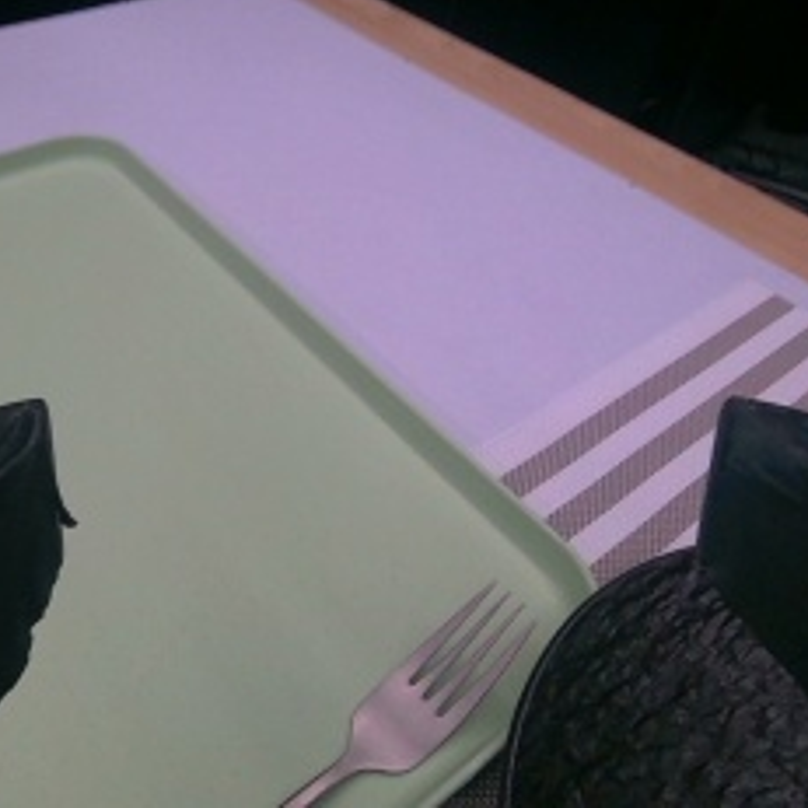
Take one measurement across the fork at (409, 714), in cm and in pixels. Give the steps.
Real span ≈ 2.3 cm
Edge pixels: (379, 683), (438, 743)
Span in the image = √((438 - 379)² + (743 - 683)²) = 84 px
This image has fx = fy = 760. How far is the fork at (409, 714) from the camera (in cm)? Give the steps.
Depth = focal length × real span / span in the image = 760 × 2.3 / 84 = 20.8 cm
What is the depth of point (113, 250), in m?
0.377
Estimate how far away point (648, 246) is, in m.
0.405
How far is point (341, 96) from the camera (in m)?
0.514
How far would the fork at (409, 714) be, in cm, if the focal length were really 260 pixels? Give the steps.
Depth = focal length × real span / span in the image = 260 × 2.3 / 84 = 7.1 cm
